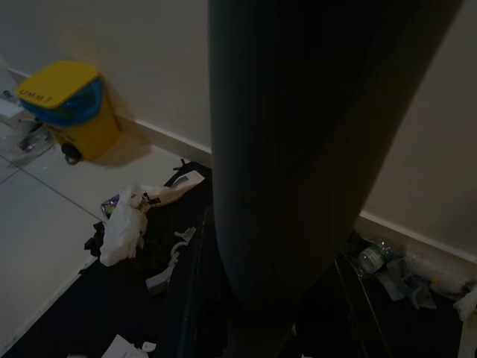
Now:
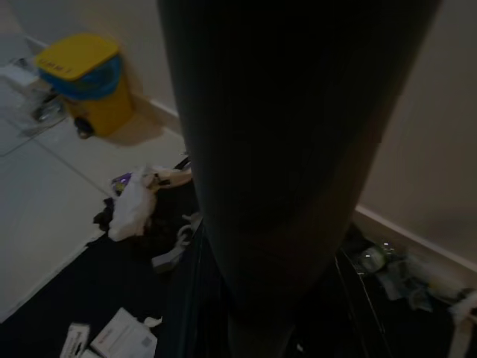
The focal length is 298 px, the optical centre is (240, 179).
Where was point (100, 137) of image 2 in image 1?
[88, 161]
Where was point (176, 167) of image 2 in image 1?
[165, 184]
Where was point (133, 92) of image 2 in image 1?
[118, 114]
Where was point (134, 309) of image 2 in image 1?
[130, 334]
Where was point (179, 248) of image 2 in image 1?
[173, 266]
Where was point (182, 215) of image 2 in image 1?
[174, 233]
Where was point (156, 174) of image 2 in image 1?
[145, 194]
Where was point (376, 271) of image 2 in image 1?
[375, 272]
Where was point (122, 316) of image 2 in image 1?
[119, 343]
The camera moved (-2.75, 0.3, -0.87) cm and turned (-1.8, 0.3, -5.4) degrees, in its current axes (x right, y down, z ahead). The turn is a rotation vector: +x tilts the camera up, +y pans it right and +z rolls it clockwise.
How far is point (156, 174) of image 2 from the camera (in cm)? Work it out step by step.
Match in image 1: (145, 194)
Lens distortion: small
With the camera's turn undone = (145, 194) rotated by (1.8, -0.3, 5.4) degrees = (143, 176)
Shift in x = 143 − 156 = -13 px
Pixels from centre = 143 − 240 = -97 px
Depth = (focal length × move right − pixels from centre × move ahead) ÷ shift = (298 × (-2.75) − (-97) × (-0.87)) ÷ (-13) = (-819.5 − 84.39) ÷ (-13) = -903.89 ÷ (-13) = 69.5 cm
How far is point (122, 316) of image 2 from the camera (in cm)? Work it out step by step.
Match in image 1: (119, 343)
Lens distortion: small
With the camera's turn undone = (119, 343) rotated by (1.8, -0.3, 5.4) degrees = (105, 319)
Shift in x = 105 − 122 = -17 px
Pixels from centre = 105 − 240 = -135 px
Depth = (focal length × move right − pixels from centre × move ahead) ÷ shift = (298 × (-2.75) − (-135) × (-0.87)) ÷ (-17) = (-819.5 − 117.45) ÷ (-17) = -936.95 ÷ (-17) = 55.1 cm
